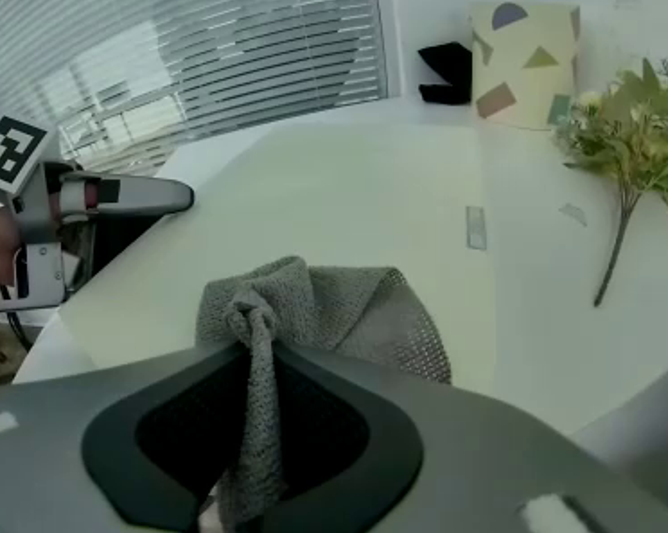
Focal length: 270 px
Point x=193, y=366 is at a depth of 8 cm.
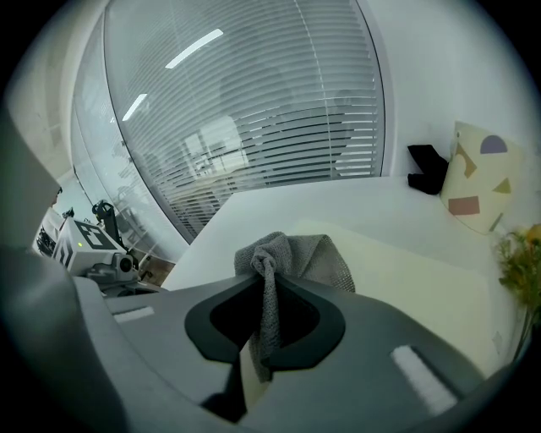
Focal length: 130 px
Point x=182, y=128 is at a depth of 36 cm.
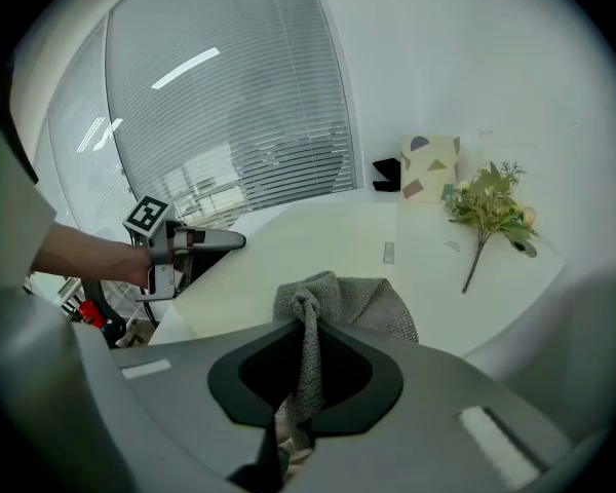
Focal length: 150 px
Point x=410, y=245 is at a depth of 24 cm.
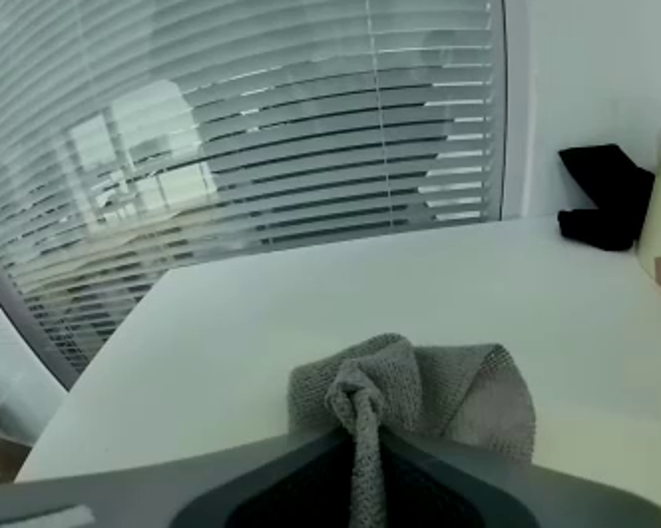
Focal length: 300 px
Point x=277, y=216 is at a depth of 44 cm.
